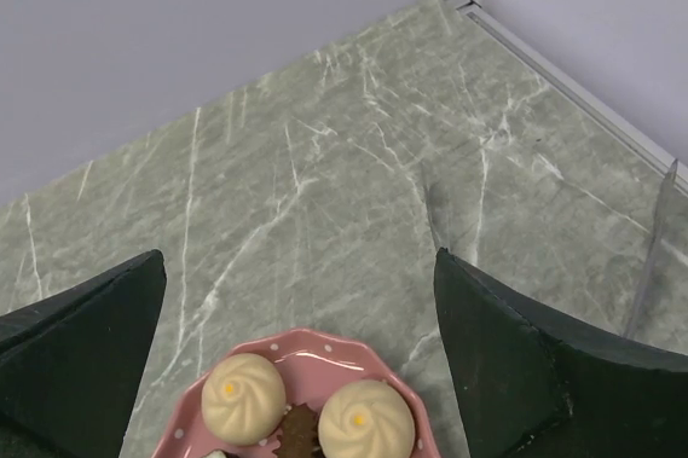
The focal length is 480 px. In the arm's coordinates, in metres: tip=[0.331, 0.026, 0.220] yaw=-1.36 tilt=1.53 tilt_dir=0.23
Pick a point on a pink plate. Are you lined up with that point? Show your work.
Pink plate: at (316, 361)
Where the gripper would land, going straight down: (398, 410)
Error right in the image: about -0.060 m
Error up in the image: about 0.044 m
Image right, in the arm's axes = (cos(yaw), sin(yaw)) = (cos(-1.36), sin(-1.36)) = (0.209, -0.978)
Image up, in the arm's axes = (-sin(yaw), cos(yaw)) = (0.978, 0.209)
Move = error right * image right + error up * image up = -0.060 * (0.209, -0.978) + 0.044 * (0.978, 0.209) = (0.030, 0.068) m
New position = tip + move = (0.331, 0.026) + (0.030, 0.068) = (0.361, 0.094) m
Distance to move = sqrt(0.030^2 + 0.068^2) = 0.074 m
Lined up (within 0.02 m)? 0.074 >= 0.02, so no
